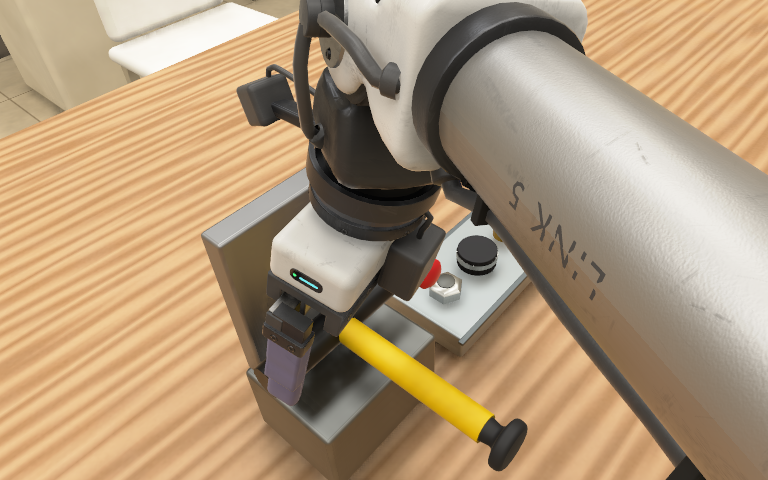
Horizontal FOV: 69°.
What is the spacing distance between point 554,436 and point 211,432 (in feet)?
1.004

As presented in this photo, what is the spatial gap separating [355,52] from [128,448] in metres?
0.464

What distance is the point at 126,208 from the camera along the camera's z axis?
0.754 metres

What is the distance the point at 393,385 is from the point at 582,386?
7.58 inches

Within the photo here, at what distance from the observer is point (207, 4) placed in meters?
1.946

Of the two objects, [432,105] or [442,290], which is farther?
[442,290]

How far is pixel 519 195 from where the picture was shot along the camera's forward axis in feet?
0.421

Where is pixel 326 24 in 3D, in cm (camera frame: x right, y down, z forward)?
(-2.0, -7.3, 19.1)

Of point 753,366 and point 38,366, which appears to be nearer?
point 753,366

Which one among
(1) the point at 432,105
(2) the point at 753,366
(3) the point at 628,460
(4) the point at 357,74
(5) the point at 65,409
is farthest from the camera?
(5) the point at 65,409

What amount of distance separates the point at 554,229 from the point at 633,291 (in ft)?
0.076

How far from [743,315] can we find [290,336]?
0.234 m

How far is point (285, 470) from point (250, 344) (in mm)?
133

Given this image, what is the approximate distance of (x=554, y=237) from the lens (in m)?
0.118

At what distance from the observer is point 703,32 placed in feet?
3.471

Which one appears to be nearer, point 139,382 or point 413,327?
point 413,327

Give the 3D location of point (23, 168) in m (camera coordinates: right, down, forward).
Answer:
(-0.536, -0.106, 0.836)

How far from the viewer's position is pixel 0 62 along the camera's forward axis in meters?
2.923

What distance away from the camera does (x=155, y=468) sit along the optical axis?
1.598 feet

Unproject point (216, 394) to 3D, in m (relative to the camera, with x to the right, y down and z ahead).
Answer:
(-0.160, 0.148, 0.538)

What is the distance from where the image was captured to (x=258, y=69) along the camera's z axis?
103.6cm

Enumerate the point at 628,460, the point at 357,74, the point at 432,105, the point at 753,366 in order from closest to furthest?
the point at 753,366 → the point at 432,105 → the point at 357,74 → the point at 628,460

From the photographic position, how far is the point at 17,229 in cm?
73.3
